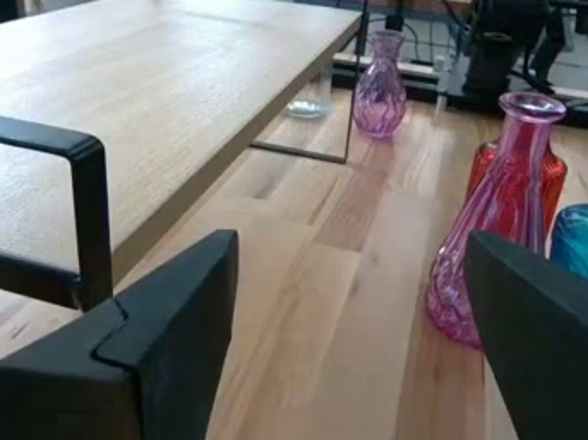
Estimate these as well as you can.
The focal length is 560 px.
sideways offset of the pink vase at [504, 208] from fingertips: 4 in right.
the pink vase at [504, 208] approach-axis distance ahead of gripper: 7 in.
